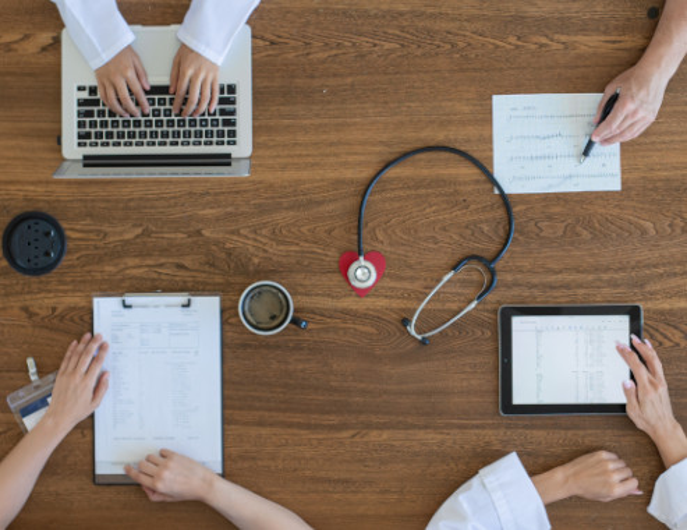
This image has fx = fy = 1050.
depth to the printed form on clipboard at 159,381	1.79 meters
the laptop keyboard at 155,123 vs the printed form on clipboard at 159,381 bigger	the printed form on clipboard
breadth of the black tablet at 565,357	0.24 meters
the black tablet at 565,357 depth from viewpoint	1.78 meters
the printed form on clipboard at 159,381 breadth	0.20 meters
